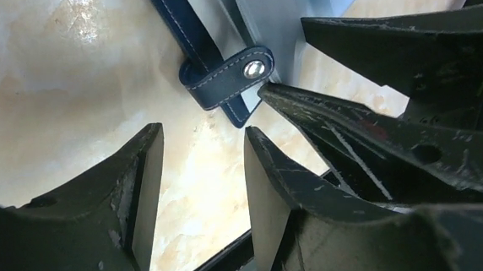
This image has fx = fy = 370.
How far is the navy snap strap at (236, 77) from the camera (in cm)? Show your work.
True size: about 3.8 cm
Opposite edges: (186, 87), (272, 70)
Size in the image = sqrt((272 - 186)^2 + (87 - 70)^2) = 88 px
Distance = focal length * true size / size in the image = 370 * 3.8 / 88 = 16.0 cm
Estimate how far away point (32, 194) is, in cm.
14.0
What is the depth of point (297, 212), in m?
0.065
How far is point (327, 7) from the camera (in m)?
0.215
